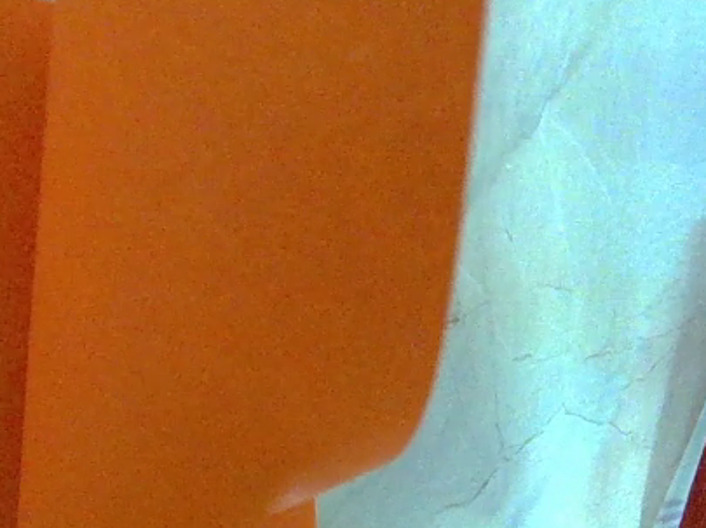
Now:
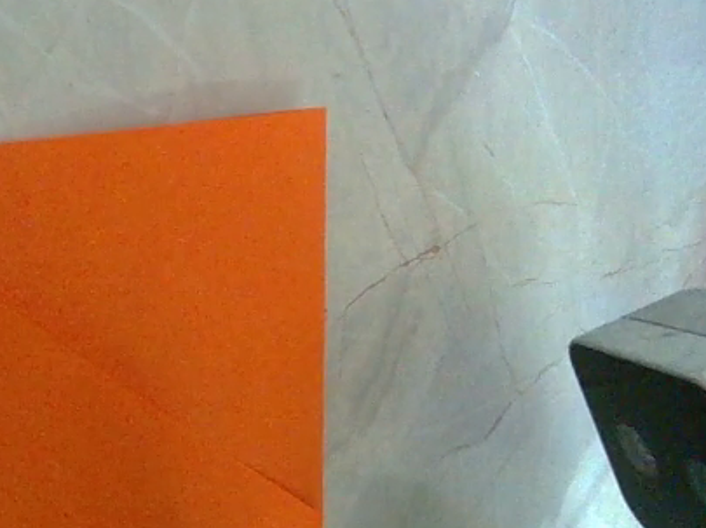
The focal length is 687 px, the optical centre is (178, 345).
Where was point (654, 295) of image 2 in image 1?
[624, 378]
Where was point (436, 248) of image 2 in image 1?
[456, 319]
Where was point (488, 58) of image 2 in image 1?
[519, 152]
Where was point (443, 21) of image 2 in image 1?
[487, 117]
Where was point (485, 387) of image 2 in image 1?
[478, 451]
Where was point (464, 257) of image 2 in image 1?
[477, 329]
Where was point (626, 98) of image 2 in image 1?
[623, 197]
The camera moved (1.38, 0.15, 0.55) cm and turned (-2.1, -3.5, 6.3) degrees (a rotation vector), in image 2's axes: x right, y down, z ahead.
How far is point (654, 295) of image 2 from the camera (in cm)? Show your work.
Same point in image 1: (624, 378)
Lens distortion: too large to triangulate
Depth ≈ 21.5 cm
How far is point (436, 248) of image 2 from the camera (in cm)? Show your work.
Same point in image 1: (456, 319)
Lens distortion: small
Corrected for the turn = (456, 319) rotated by (2.1, 3.5, -6.3) degrees = (501, 259)
Shift in x = 501 - 436 = 65 px
Pixels from centre = 501 - 178 = 323 px
Depth = (focal length · move right - pixels from centre · move ahead) / shift = (687 · 1.38 - 323 · 0.55) / 65 = (948.06 - 177.65) / 65 = 770.41 / 65 = 11.9 cm
